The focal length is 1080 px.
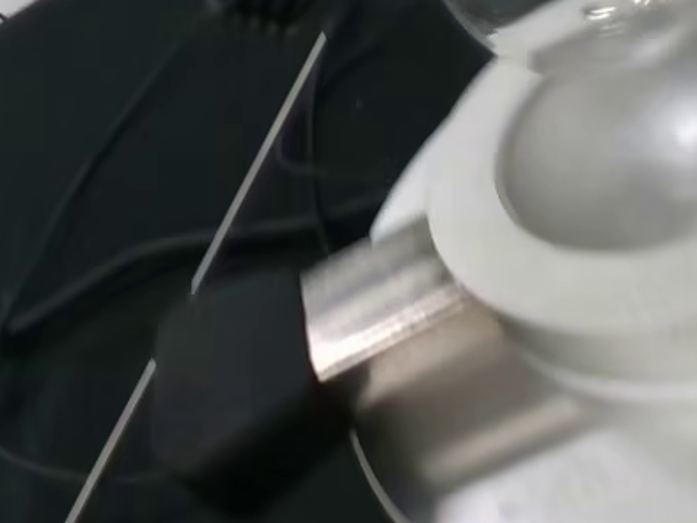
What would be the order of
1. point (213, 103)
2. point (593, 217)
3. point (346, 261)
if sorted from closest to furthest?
1. point (593, 217)
2. point (346, 261)
3. point (213, 103)

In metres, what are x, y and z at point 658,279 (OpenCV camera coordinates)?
(0.043, 0.002, 0.147)

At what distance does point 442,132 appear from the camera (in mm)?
197

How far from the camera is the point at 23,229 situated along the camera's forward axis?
509 mm

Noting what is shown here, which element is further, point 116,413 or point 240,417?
point 116,413

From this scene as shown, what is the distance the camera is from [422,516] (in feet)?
0.580

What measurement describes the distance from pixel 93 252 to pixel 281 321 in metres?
0.294

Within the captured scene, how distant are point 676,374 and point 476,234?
38 mm

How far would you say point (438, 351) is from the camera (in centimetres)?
18.1

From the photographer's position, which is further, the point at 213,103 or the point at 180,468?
the point at 213,103

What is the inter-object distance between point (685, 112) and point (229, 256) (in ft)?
0.867

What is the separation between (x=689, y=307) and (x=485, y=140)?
54 millimetres

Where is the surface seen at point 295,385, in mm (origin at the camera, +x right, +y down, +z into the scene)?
(-9, 20, 178)

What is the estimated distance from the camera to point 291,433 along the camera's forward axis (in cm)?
17.8

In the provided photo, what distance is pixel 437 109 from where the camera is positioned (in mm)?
401

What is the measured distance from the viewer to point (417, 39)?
43.5 cm

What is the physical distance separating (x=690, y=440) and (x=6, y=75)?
21.72 inches

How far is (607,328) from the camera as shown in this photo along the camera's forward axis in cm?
14.8

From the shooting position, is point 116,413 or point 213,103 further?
point 213,103

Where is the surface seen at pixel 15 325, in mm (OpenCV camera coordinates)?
(-137, 26, 455)

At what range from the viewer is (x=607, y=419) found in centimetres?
16.7

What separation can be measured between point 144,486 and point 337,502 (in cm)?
7.8

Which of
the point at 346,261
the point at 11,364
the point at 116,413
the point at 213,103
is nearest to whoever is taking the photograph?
the point at 346,261
